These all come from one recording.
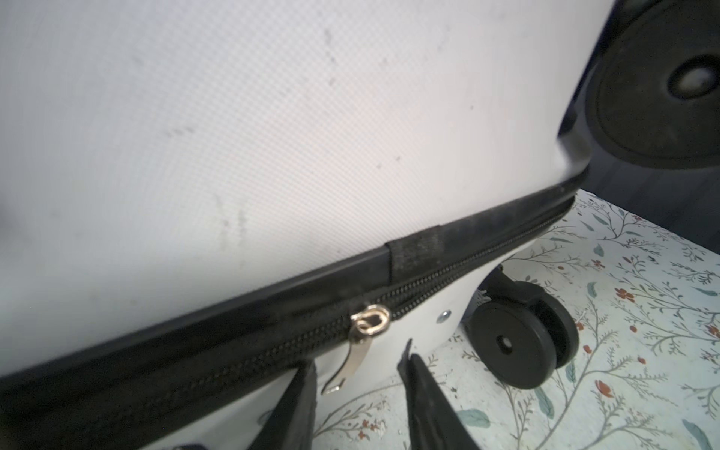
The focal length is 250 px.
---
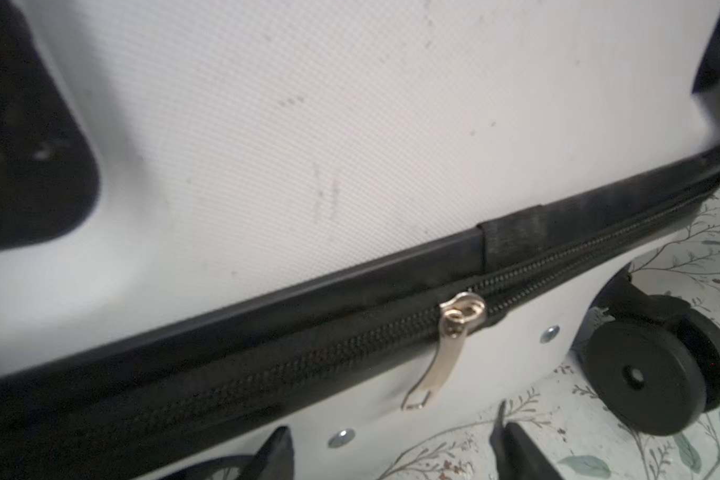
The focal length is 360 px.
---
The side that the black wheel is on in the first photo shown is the right.
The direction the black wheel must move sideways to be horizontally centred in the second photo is left.
